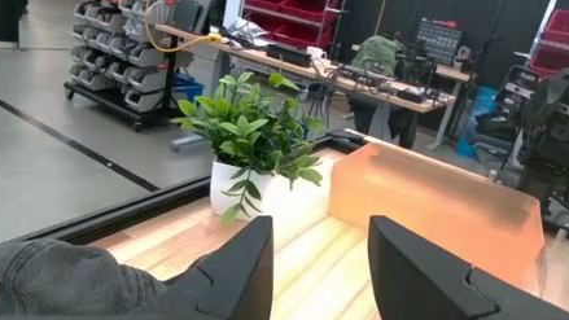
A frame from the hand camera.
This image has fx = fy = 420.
| farthest of the spot at (184, 143) and the spot at (82, 97) | the spot at (82, 97) |
| 3D distance between the spot at (184, 143) and the spot at (58, 148) | 81 cm |
| nearer item, the spot at (441, 197) vs the spot at (77, 170) | the spot at (441, 197) |
| front-most of the spot at (408, 125), the spot at (559, 231) | the spot at (559, 231) |
| sensor-to-spot at (58, 148) distance | 257 cm |
| point-to-point distance the spot at (77, 170)–the spot at (441, 197) | 225 cm |
